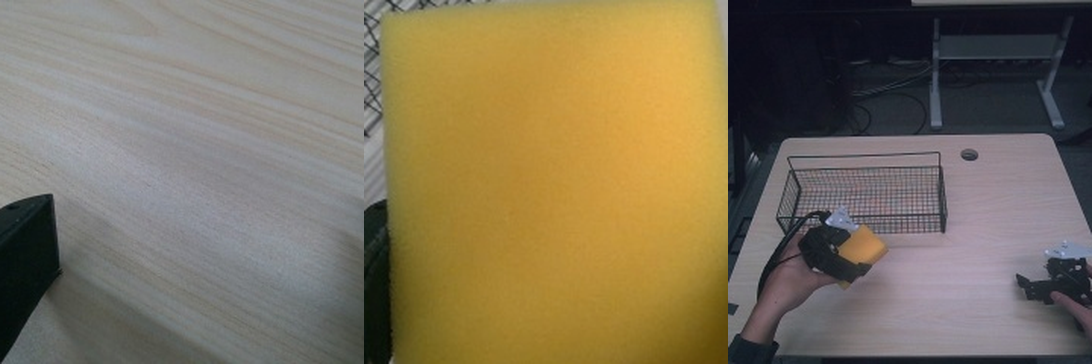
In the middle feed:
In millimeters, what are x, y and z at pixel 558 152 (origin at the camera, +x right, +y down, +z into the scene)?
(2, -5, 69)

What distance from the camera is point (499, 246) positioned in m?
0.067

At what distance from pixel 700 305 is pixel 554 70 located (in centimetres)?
4.6

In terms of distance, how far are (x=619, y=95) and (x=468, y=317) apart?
4.4cm

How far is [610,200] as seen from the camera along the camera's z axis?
0.069 metres

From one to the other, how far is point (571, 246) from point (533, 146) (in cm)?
1.7

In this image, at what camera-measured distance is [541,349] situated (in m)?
0.066

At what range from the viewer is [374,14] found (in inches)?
8.82

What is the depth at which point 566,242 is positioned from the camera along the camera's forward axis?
0.068m

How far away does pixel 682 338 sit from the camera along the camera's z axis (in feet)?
0.224

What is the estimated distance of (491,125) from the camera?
6.9 cm

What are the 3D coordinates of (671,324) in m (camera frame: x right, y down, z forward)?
(0.020, 0.023, 0.068)

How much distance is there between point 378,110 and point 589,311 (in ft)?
0.590

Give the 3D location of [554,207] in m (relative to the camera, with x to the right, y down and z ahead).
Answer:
(0.001, 0.004, 0.068)

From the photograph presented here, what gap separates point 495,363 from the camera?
0.216 feet

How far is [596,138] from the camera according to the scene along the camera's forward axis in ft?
0.229

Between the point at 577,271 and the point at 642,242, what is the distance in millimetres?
12

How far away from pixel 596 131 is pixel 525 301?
0.099 ft
